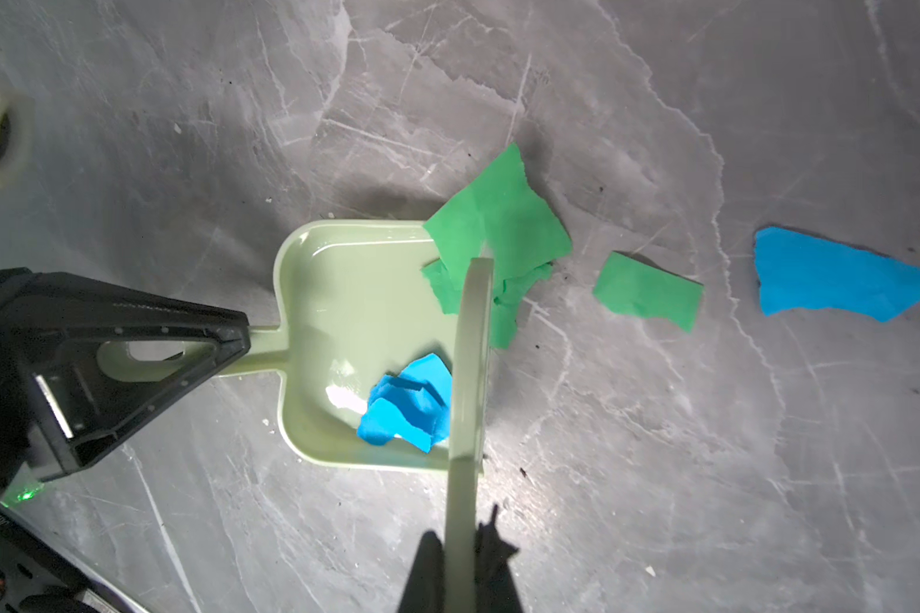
Would the blue scrap located at column 837, row 279 be on the right or left hand side of a person looking over the camera's shoulder?
right

Compared with the spot now at the image centre, does the smaller green scrap located at column 646, row 285 slip out of the picture later or earlier when the camera turns left?
earlier

Someone meant to say 'the left one' of the pale green dustpan and the blue scrap located at column 837, row 279, as the camera sees them, but said 'the right one' by mistake. Which did they intend, the blue scrap located at column 837, row 279 or the pale green dustpan?
the pale green dustpan

If the pale green dustpan is struck on the side facing away from the smaller green scrap located at column 646, row 285, which way does it get knocked from the camera's view, right or left?
right

